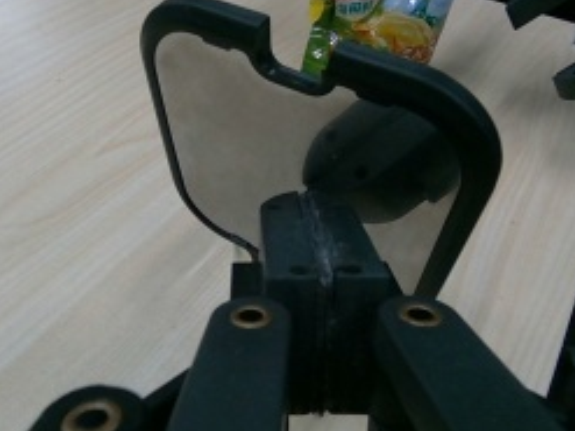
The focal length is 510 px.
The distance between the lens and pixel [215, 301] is 23.4 centimetres.
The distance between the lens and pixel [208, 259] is 24.9 centimetres.
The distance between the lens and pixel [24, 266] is 23.8 centimetres.
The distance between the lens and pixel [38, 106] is 32.2 centimetres.
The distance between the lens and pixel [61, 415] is 5.6 centimetres.
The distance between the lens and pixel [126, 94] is 33.6 centimetres.
